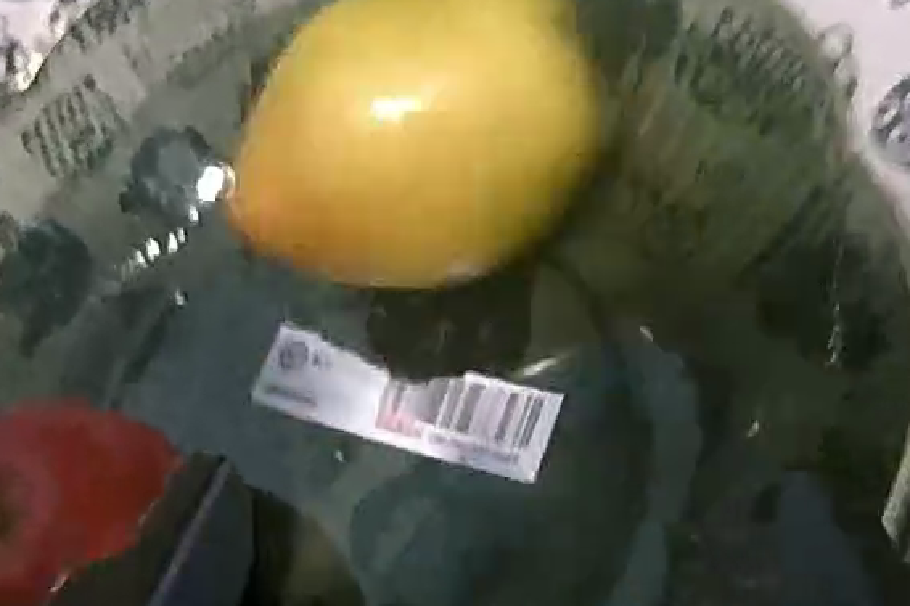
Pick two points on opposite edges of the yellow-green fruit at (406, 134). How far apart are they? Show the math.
Real size ~ 7.8 cm
Edge pixels: (238, 148), (602, 118)
Size in the image = sqrt((602 - 238)**2 + (148 - 118)**2) = 365 px
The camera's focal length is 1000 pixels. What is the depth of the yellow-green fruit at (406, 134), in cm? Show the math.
Distance from the camera = focal length * real size / size in the image = 1000 * 7.8 / 365 = 21.4 cm
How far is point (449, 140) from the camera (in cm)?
19.7
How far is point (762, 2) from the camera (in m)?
0.183
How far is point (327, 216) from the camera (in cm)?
20.0
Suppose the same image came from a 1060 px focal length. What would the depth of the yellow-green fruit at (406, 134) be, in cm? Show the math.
Distance from the camera = focal length * real size / size in the image = 1060 * 7.8 / 365 = 22.7 cm
